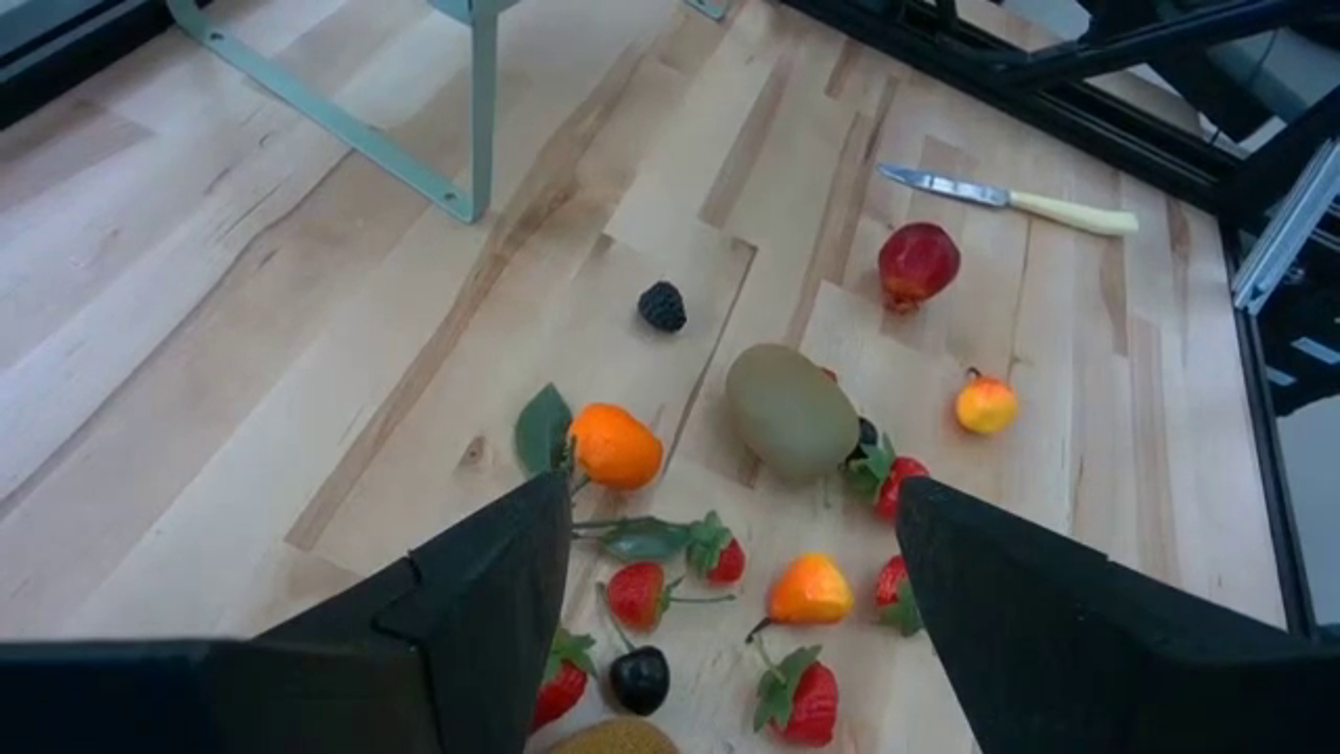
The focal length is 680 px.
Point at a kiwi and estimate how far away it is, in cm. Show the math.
Location: (796, 409)
Edges: (736, 358), (841, 463)
Size in pixels = √((841 − 736)² + (463 − 358)²) = 148 px
Real size ≈ 7.1 cm
Distance from the camera = focal length × real size ÷ size in pixels = 680 × 7.1 ÷ 148 = 32.6 cm
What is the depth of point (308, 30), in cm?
40.7
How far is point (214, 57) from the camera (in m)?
0.378
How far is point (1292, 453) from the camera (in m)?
0.449
